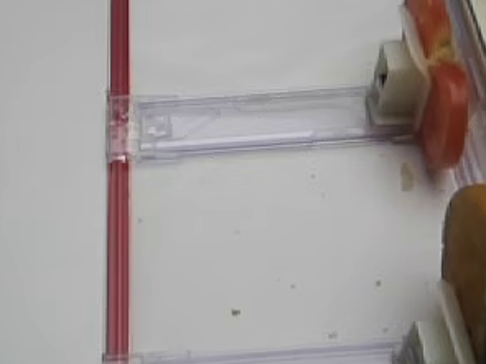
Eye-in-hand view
I need the length of the red tomato slice located at [442, 129]. Measure in centimetres. Answer in JSON.
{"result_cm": 4.8}
Give the depth of the red tomato slice located at [442, 129] relative to the camera. Measure in centimetres. Answer in JSON.
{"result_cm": 34.8}
